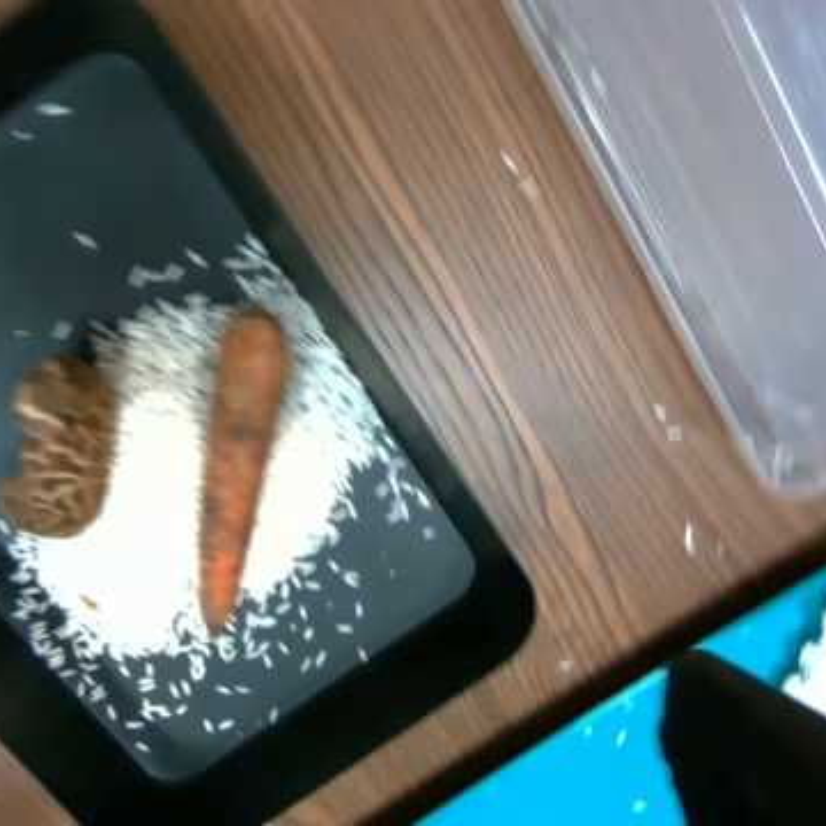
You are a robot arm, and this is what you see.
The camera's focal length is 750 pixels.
What's the camera depth reading for the loose white rice?
(A) 112 millimetres
(B) 181 millimetres
(C) 293 millimetres

C

What's the camera depth reading for the orange carrot?
(A) 1068 millimetres
(B) 2147 millimetres
(C) 264 millimetres
(D) 531 millimetres

C

how wide is the orange carrot, more than 9 millimetres?
(A) No
(B) Yes

B

How far does the orange carrot at pixel column 242, row 460 sit from the loose white rice at pixel column 306, row 496?
(A) 127 millimetres
(B) 71 millimetres
(C) 40 millimetres

C

